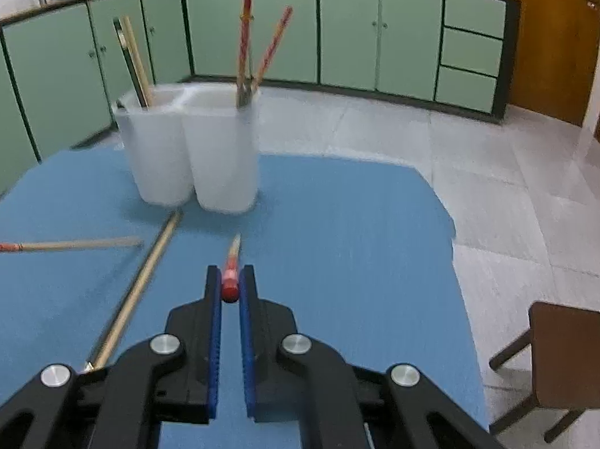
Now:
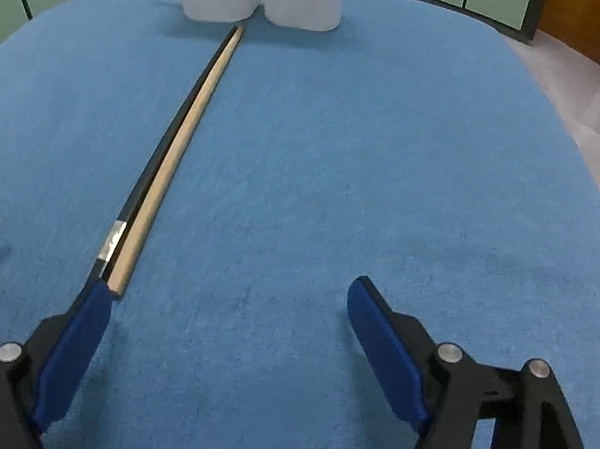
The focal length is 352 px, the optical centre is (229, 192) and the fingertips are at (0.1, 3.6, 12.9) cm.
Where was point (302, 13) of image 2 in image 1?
[222, 201]
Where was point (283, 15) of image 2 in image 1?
[209, 202]
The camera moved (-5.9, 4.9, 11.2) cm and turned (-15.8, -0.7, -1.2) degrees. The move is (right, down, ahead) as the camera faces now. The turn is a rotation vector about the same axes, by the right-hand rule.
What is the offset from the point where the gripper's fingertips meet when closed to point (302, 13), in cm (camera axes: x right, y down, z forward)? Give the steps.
Same point in image 1: (222, 201)
Lens distortion: too large to triangulate
Estimated depth ≈ 24.9 cm
Right of the camera ≈ 5.8 cm
Down from the camera ≈ -14.1 cm
Offset = (right, down, depth) - fingertips = (5.8, -14.1, 24.9) - (0.1, 3.6, 12.9) = (5.7, -17.7, 12.0) cm
Would closing now pinch that exact spot? no
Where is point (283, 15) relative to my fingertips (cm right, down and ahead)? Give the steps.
Same point in image 1: (209, 202)
Lens distortion: too large to triangulate
Estimated depth ≈ 25.7 cm
Right of the camera ≈ 4.4 cm
Down from the camera ≈ -14.3 cm
Offset = (right, down, depth) - fingertips = (4.4, -14.3, 25.7) - (0.1, 3.6, 12.9) = (4.3, -17.9, 12.8) cm
Would closing now pinch that exact spot? no
